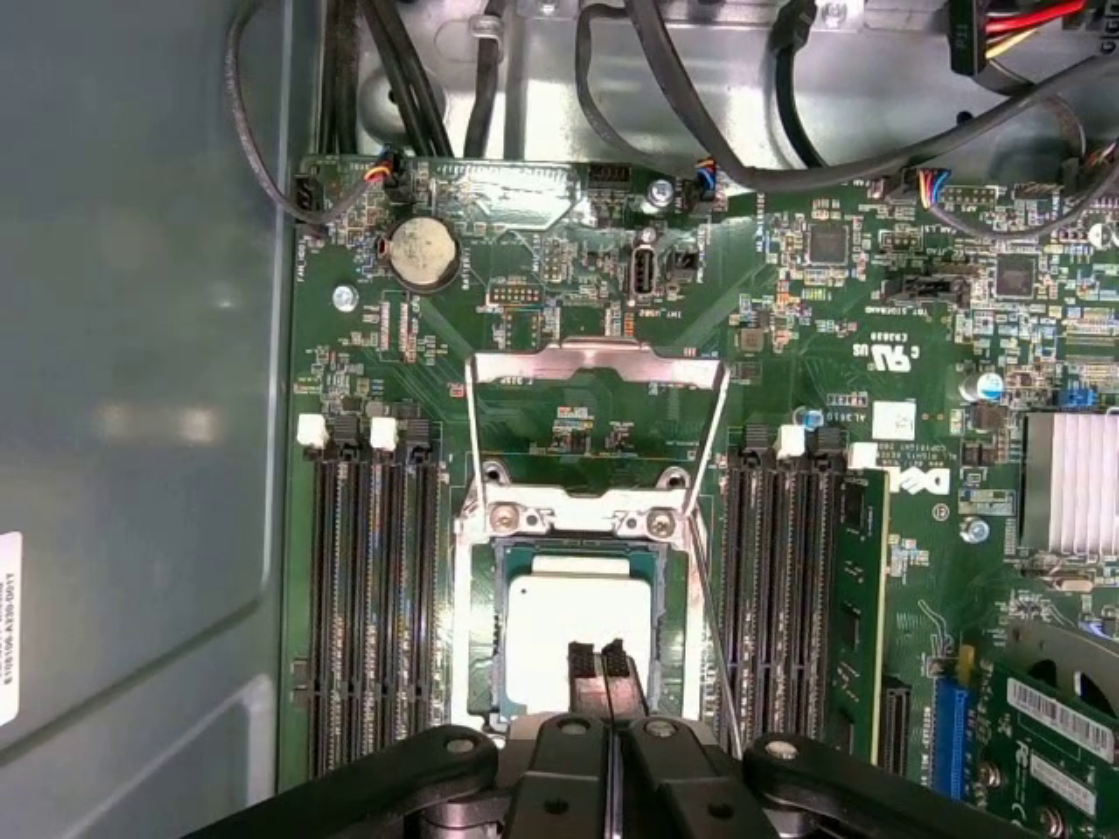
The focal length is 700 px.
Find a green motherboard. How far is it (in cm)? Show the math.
Location: (584, 444)
Edges: (288, 471), (1022, 493)
Apparent size = sqrt((1022 - 288)^2 + (493 - 471)^2) = 734 px
True size: about 22.9 cm
Distance = focal length * true size / apparent size = 700 * 22.9 / 734 = 21.8 cm
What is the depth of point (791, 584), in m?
0.211
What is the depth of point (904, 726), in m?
0.208
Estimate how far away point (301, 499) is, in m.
0.213
